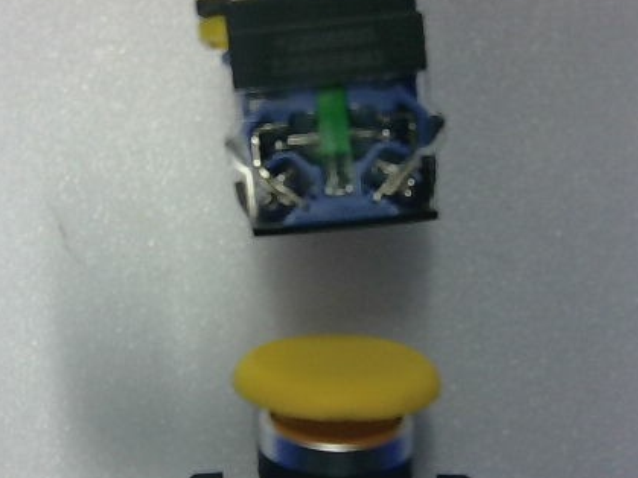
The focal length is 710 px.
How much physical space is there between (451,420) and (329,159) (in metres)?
0.069

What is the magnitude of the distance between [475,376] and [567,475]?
0.030 m

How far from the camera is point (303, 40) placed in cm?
11.6

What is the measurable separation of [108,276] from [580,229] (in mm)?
101

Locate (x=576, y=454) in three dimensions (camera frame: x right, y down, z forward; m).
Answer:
(0.056, 0.047, 0.156)

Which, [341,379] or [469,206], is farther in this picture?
[469,206]

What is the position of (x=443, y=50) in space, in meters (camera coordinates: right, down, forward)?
(0.026, -0.039, 0.148)

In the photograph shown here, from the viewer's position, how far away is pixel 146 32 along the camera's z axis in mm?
145

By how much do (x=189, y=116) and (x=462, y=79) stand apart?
0.057m

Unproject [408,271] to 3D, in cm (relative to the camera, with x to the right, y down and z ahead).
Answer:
(1.9, 0.7, 15.2)

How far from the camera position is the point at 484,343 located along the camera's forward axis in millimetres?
154

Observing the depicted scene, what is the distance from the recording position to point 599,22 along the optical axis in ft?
0.484

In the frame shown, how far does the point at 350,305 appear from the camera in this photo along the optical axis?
15.2 centimetres

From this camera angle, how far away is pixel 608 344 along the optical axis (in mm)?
154

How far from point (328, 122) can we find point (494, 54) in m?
0.049

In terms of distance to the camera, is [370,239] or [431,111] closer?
[431,111]

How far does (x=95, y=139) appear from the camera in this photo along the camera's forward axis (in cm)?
14.6

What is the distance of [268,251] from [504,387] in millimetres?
59

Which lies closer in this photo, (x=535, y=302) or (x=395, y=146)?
(x=395, y=146)

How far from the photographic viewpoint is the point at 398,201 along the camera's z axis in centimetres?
12.2

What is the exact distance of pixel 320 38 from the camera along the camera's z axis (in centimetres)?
11.6
